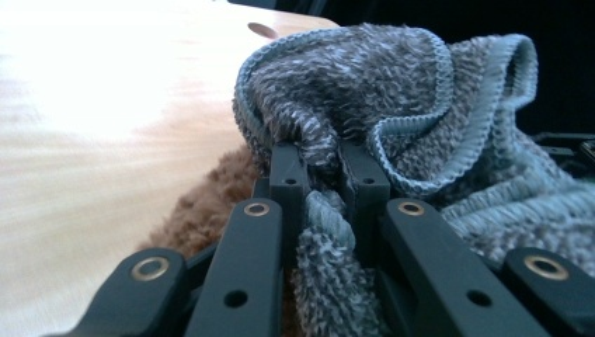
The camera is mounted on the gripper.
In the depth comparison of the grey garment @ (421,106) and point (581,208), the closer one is point (581,208).
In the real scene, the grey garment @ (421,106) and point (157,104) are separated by 20.8 centimetres, point to point.
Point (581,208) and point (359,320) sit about 7.1 centimetres from each other.
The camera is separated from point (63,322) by 12.7 centimetres.
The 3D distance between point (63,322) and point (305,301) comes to 11.6 centimetres.
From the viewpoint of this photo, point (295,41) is 14.0 centimetres away.
